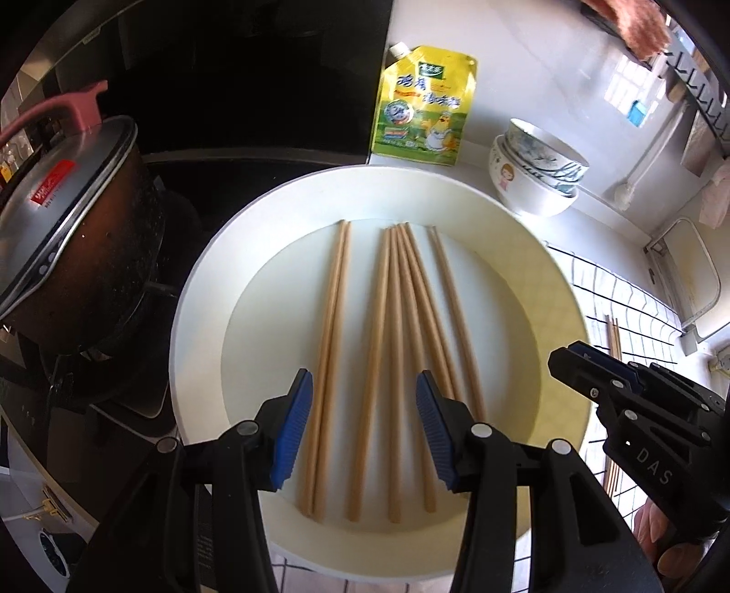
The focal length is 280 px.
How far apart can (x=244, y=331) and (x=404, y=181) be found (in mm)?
176

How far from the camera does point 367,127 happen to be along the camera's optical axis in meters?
0.288

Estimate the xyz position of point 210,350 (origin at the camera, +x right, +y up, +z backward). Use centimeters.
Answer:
(-10.3, -3.0, -16.6)

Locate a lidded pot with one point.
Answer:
[68, 237]

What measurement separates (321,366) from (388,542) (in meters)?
0.128

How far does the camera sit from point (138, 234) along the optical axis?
0.142 m

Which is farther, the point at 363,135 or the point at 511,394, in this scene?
the point at 363,135

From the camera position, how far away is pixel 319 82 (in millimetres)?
236

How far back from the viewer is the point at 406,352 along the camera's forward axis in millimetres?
200

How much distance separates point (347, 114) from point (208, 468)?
347 millimetres

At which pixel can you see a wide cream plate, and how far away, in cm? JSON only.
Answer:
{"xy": [200, 319], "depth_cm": 15.4}

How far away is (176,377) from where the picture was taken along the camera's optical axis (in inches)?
4.68

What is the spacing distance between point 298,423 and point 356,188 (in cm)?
19.0

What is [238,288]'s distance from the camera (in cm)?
19.9

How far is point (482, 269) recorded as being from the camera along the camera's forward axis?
0.800ft

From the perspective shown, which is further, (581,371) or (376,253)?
(376,253)

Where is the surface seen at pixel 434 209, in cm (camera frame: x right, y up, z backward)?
(6.4, 8.7, -23.8)

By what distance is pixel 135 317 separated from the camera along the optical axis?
0.553ft
